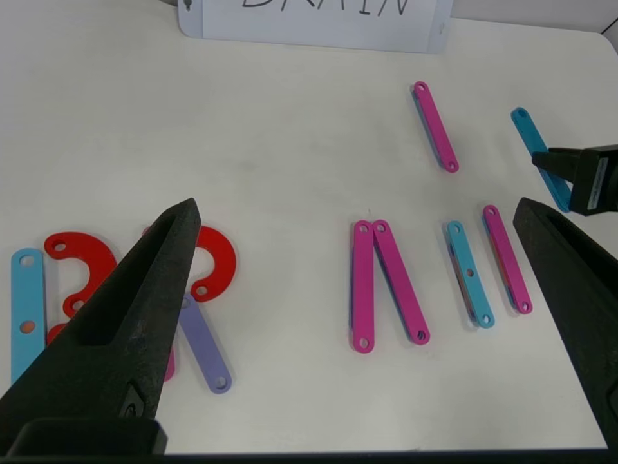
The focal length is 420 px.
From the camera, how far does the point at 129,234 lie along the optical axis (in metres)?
0.36

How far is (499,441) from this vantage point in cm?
38.3

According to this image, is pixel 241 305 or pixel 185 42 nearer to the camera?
pixel 241 305

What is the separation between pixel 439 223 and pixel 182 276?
39.3 cm

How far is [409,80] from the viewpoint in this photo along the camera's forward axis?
20.96 inches

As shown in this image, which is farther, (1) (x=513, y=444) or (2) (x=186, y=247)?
(1) (x=513, y=444)

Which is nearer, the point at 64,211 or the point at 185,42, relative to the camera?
the point at 64,211

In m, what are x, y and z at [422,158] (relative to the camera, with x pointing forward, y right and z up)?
(0.488, 0.136, 0.088)

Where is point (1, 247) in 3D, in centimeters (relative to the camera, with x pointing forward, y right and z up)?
(33.0, -23.8, -1.2)

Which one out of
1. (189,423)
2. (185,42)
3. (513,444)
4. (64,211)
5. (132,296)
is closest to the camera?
(132,296)

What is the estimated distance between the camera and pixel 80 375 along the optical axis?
2.78 inches

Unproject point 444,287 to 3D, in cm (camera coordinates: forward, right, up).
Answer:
(42.9, 14.2, -5.8)

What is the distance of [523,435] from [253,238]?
32.3 cm

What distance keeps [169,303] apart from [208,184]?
1.025 feet

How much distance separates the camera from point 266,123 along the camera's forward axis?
0.44 m

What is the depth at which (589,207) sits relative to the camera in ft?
1.17

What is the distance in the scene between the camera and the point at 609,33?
0.74 m

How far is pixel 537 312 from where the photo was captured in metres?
0.45

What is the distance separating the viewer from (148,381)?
85mm

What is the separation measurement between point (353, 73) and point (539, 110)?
293mm

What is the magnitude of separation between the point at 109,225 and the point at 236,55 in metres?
0.24

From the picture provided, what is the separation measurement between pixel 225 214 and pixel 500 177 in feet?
1.13

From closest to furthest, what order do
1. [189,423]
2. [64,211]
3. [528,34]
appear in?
1. [189,423]
2. [64,211]
3. [528,34]
